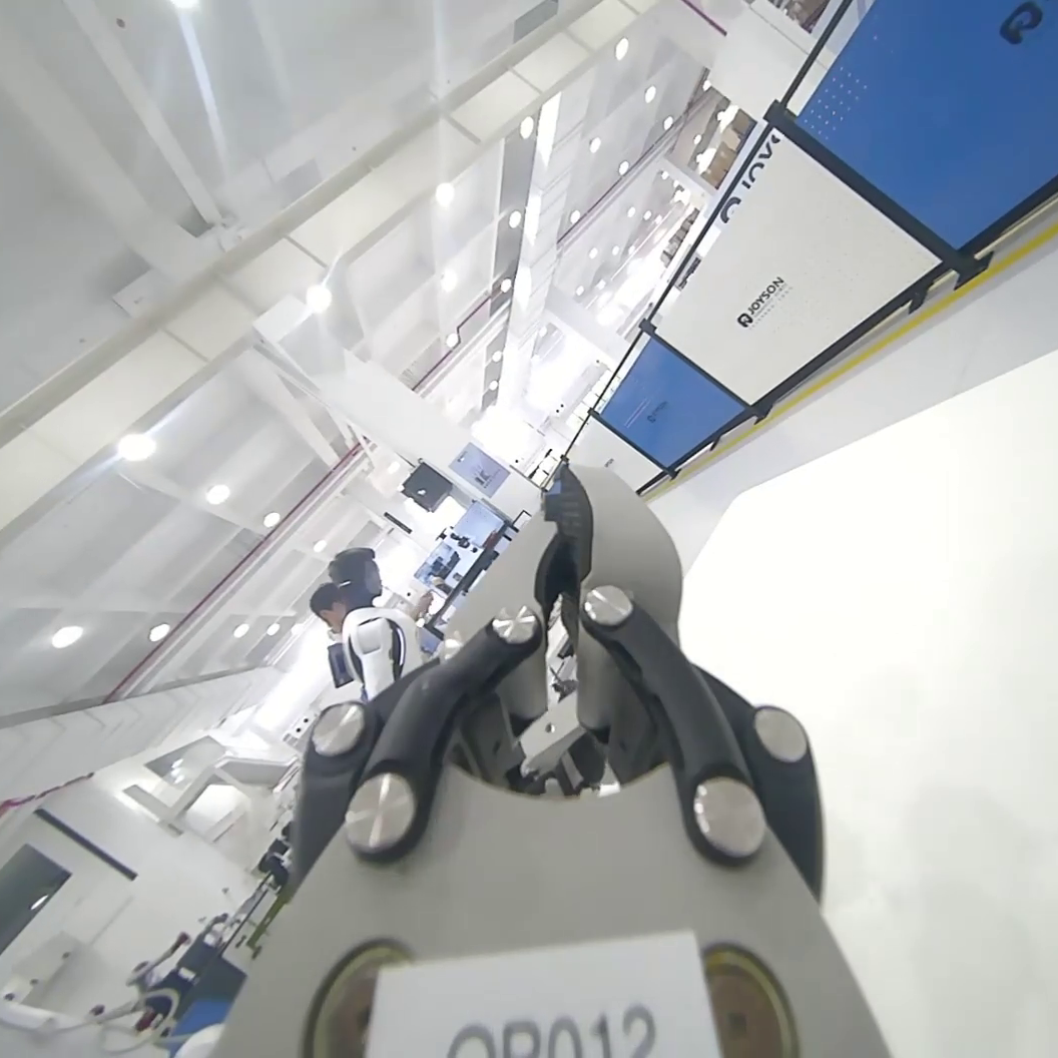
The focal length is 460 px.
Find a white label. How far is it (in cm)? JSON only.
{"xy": [606, 997], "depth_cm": 4.4}
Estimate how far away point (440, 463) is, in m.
5.019
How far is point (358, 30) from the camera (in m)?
3.743
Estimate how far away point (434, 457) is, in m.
5.006
